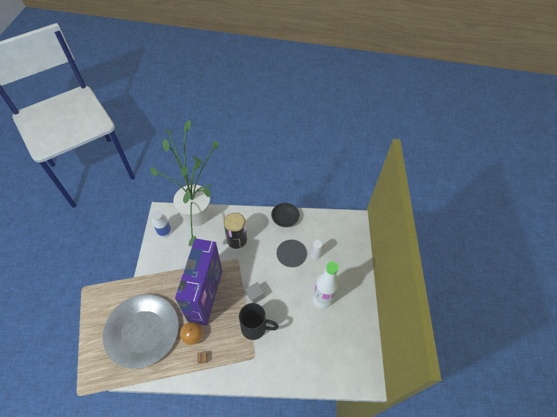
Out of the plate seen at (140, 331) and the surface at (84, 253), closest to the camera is the plate seen at (140, 331).
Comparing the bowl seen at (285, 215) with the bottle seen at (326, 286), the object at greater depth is the bowl.
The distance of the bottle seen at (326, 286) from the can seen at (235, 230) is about 1.1 feet.
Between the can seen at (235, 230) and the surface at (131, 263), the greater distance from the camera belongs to the surface at (131, 263).
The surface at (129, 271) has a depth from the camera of 7.5 feet.
